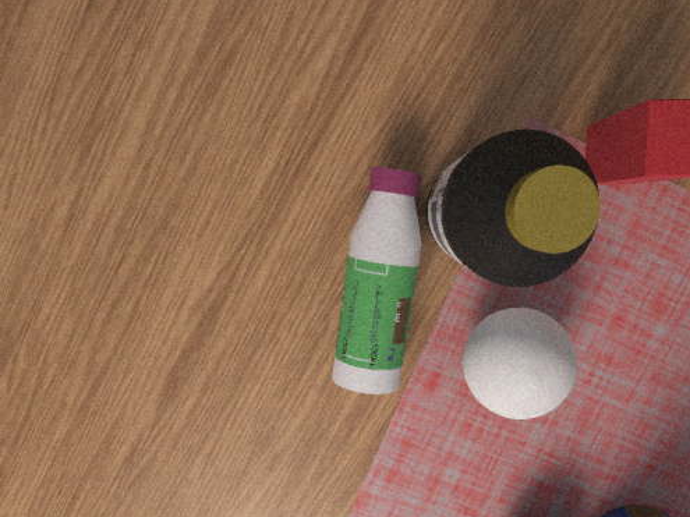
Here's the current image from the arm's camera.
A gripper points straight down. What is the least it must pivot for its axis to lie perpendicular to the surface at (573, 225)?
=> 0°
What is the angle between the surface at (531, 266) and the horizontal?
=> 55°
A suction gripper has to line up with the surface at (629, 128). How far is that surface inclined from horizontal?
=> 90°
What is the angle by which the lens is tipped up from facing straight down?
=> 7°
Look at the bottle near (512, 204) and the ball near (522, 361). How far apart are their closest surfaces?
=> 26mm
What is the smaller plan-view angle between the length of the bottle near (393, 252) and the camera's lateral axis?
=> 82°
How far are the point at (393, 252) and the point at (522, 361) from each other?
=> 92mm
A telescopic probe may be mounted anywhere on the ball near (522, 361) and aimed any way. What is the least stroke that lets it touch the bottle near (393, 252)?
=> 36mm
